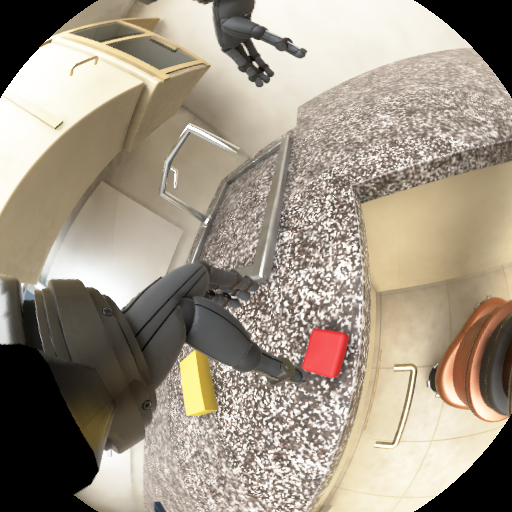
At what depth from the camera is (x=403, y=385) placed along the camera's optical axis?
1.821ft

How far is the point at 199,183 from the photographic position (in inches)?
46.58

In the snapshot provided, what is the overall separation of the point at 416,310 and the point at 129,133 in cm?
169.7

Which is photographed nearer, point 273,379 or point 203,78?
point 273,379

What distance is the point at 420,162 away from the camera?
199 millimetres

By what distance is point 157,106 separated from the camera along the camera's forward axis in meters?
0.504

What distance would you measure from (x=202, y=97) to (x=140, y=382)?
1761 mm

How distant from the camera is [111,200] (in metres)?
0.725

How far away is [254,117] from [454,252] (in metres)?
1.612

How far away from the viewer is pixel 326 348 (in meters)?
0.192

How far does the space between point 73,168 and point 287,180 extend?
67.9 centimetres

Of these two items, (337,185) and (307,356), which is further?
(337,185)

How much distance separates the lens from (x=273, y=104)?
1.074m

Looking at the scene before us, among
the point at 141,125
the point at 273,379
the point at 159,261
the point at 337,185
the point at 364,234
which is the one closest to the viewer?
the point at 273,379

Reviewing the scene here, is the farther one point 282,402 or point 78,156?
point 78,156

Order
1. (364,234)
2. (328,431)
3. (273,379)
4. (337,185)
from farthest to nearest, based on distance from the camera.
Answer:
(337,185) → (364,234) → (328,431) → (273,379)

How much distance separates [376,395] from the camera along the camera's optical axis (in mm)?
633

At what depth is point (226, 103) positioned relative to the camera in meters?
1.113

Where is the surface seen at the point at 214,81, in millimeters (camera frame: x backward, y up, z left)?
(-926, 1371, 326)

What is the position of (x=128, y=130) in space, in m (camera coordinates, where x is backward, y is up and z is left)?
(-0.514, 0.546, 0.554)

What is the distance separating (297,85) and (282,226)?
129.8cm

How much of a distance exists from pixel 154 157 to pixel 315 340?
4.282 ft

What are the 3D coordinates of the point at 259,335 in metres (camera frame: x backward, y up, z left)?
(-0.310, -0.145, -0.006)
